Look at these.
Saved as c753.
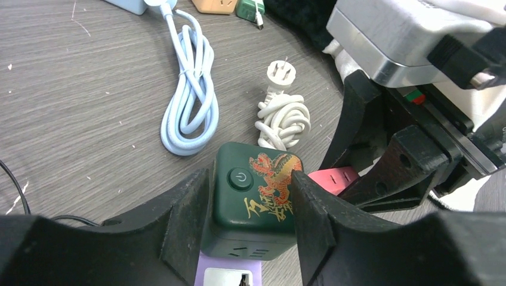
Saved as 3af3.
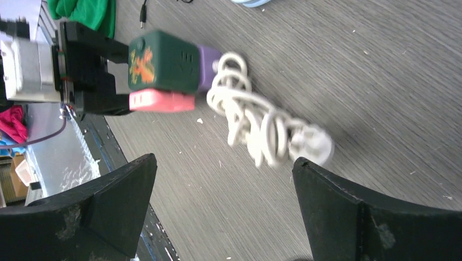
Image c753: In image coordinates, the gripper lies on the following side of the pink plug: left.
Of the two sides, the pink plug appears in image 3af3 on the left.
